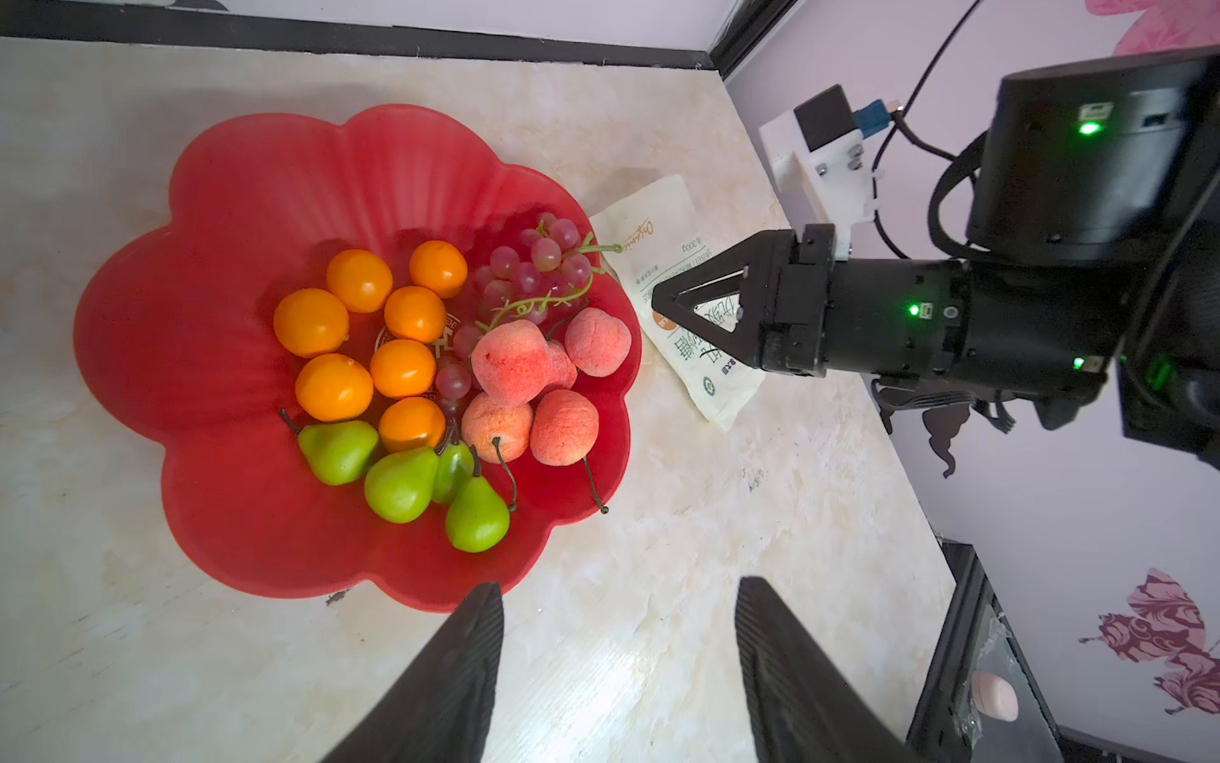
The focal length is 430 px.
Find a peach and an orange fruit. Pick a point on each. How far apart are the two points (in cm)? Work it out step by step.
Peach: at (565, 422), depth ≈ 24.4 cm
Orange fruit: at (311, 313), depth ≈ 21.2 cm
Difference in the image plane ≈ 13.5 cm
Depth difference = 24.4 - 21.2 = 3.2 cm
Distance = sqrt(difference in the image plane^2 + depth difference^2) = sqrt(13.5^2 + 3.2^2) = 13.9 cm
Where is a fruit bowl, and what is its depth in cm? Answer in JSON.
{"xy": [290, 189], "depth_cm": 21.4}
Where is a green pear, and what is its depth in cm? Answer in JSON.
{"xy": [337, 446], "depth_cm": 20.5}
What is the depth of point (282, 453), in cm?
20.0
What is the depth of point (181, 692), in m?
0.179
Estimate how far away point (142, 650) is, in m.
0.176
